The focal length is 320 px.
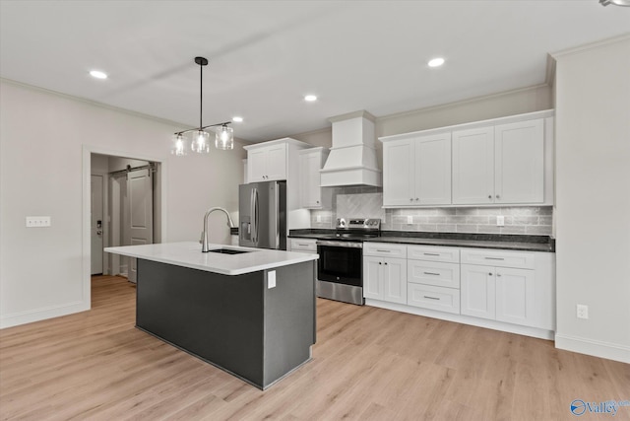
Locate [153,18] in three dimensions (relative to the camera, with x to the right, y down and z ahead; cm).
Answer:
(-119, -141, 234)

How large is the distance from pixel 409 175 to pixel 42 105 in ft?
14.6

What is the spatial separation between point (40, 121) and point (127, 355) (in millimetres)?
2895

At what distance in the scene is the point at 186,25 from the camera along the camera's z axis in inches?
95.7

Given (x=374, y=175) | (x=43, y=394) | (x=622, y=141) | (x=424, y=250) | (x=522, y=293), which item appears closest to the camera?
(x=43, y=394)

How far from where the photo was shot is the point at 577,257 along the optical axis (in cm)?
274

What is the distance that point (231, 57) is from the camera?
9.64ft

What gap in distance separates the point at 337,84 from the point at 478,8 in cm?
160

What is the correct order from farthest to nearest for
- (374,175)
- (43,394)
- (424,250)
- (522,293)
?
(374,175) > (424,250) > (522,293) > (43,394)

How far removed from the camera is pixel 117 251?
2906mm

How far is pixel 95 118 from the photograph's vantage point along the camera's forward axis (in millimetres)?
4129

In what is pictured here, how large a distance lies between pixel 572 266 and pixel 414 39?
238cm

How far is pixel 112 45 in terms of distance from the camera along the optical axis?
2715 millimetres

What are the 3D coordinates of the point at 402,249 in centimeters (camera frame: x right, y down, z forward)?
(105, 47, 381)

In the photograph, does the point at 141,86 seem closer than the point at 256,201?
Yes

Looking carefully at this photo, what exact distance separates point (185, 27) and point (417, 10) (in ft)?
5.73

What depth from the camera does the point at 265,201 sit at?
502 cm

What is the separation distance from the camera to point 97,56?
2.90m

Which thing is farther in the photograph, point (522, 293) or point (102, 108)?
point (102, 108)

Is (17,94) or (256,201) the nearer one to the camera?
(17,94)

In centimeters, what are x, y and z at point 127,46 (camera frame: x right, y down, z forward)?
(-162, -141, 273)

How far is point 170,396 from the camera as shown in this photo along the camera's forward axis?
2086 mm

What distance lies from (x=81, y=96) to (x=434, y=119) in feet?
14.8
